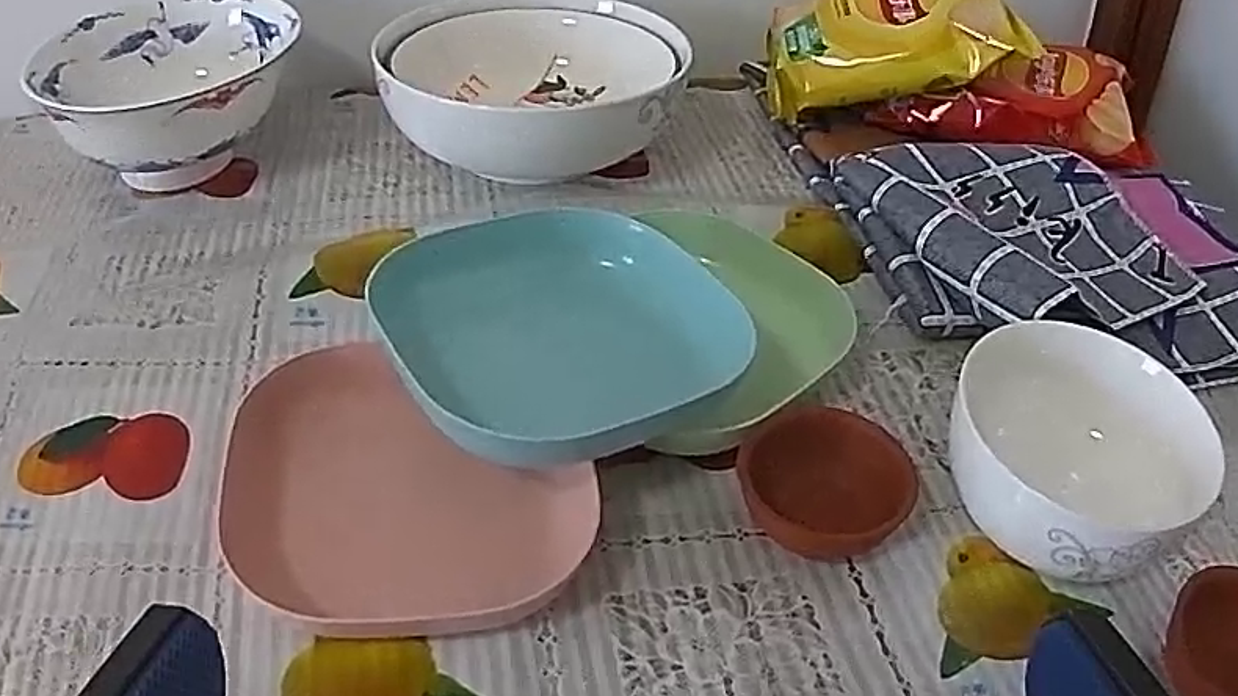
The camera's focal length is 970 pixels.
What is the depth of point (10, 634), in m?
0.301
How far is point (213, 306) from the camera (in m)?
0.458
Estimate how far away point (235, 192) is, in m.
0.542
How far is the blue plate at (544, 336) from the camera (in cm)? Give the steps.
True size ≈ 14.0 cm
Edges: (400, 374), (730, 291)
Size in pixels = √((730 − 400)² + (374 − 291)²) = 340 px
Distance from the camera = focal length × true size ÷ size in pixels = 970 × 14.0 ÷ 340 = 39.9 cm
